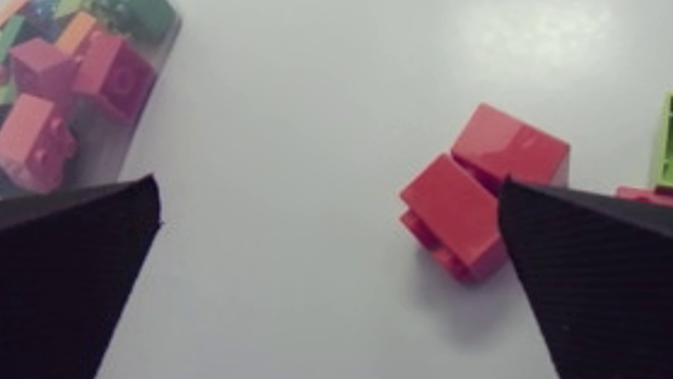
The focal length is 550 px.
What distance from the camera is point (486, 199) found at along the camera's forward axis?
152mm

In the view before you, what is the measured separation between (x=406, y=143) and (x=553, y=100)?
0.06 m

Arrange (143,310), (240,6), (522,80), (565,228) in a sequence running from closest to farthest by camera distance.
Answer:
(565,228), (522,80), (143,310), (240,6)

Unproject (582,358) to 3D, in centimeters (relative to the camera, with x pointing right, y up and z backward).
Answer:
(3.9, -2.9, -8.0)

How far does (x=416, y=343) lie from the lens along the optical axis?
0.577 ft

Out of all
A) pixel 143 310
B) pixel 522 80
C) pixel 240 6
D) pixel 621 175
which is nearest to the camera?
pixel 621 175

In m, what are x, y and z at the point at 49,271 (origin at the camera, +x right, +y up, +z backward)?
(-0.039, -0.013, -0.067)

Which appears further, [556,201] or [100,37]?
[100,37]

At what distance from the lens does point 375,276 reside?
189 mm

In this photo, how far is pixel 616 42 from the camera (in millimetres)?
184

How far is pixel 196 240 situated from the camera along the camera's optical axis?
0.22 meters

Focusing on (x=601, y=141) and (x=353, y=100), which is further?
(x=353, y=100)

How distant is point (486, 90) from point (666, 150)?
0.238ft

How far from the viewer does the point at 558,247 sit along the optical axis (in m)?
0.09

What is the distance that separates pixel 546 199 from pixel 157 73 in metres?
0.22

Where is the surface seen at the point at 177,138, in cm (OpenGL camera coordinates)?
(-7.3, 2.1, -24.3)

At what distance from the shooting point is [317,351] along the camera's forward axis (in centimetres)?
18.6

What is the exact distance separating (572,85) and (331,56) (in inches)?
4.00

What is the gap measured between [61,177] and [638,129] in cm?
22.4

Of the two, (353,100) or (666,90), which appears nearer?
(666,90)

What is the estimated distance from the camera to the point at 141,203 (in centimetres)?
9.8

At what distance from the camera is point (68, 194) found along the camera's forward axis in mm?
81

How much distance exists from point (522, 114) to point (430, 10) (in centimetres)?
6.3
